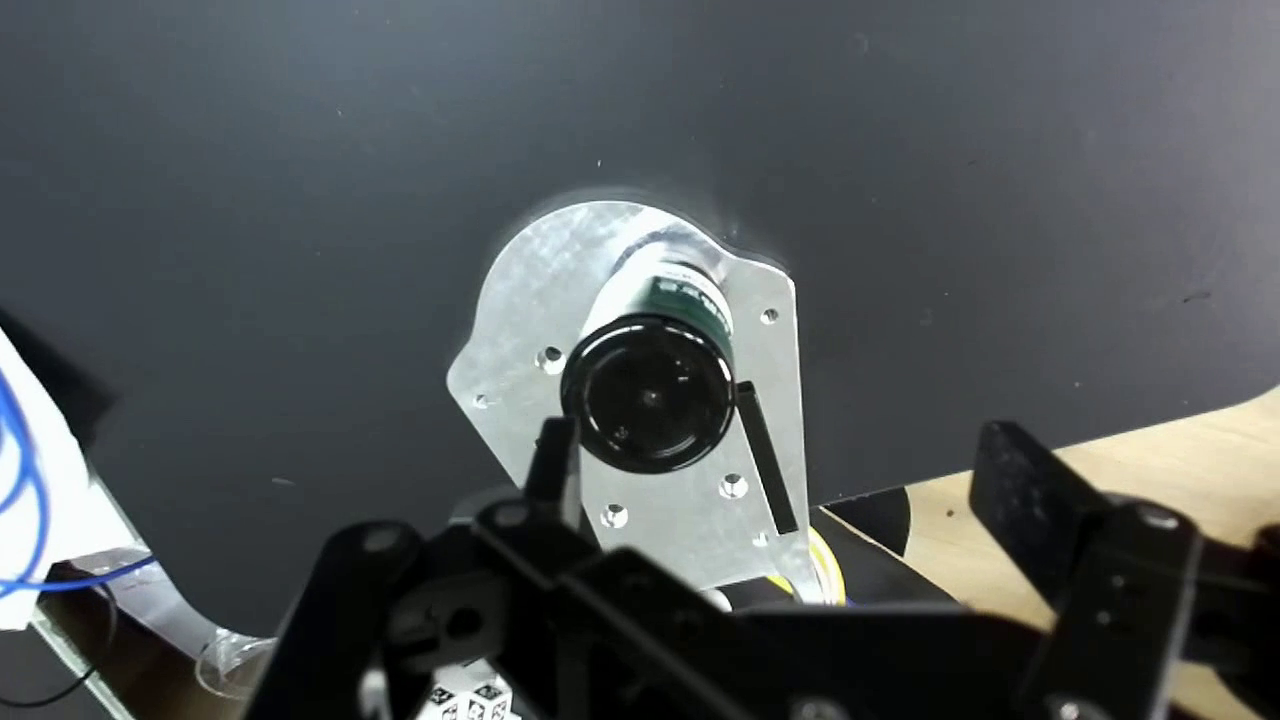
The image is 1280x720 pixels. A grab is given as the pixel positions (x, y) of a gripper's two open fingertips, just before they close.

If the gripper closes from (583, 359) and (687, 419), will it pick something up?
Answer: No

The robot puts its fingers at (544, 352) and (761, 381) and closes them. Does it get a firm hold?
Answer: Yes

